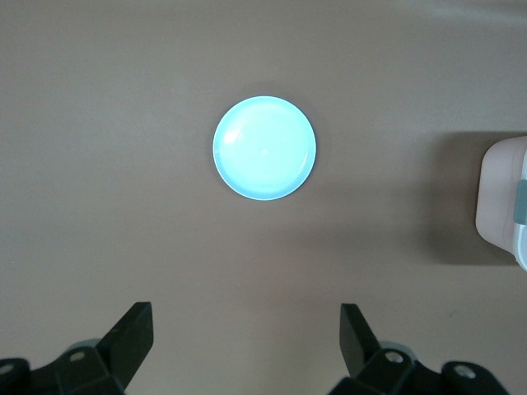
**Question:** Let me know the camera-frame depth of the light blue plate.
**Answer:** about 587 mm

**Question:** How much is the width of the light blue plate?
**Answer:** about 185 mm

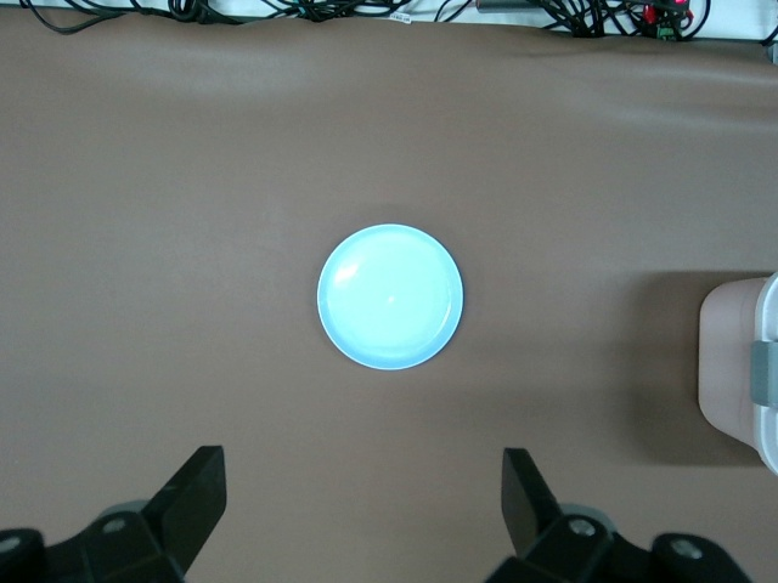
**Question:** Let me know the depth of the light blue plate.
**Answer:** about 614 mm

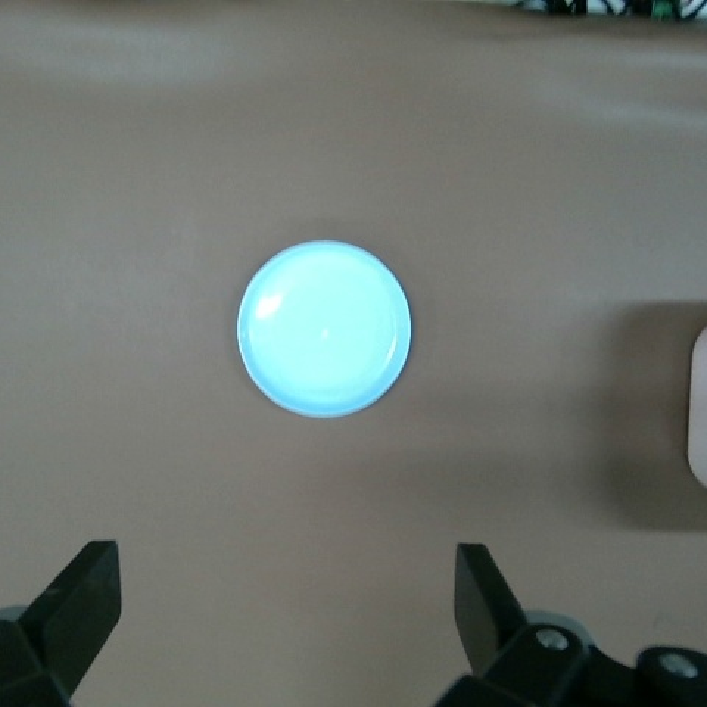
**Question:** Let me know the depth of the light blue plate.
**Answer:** about 623 mm

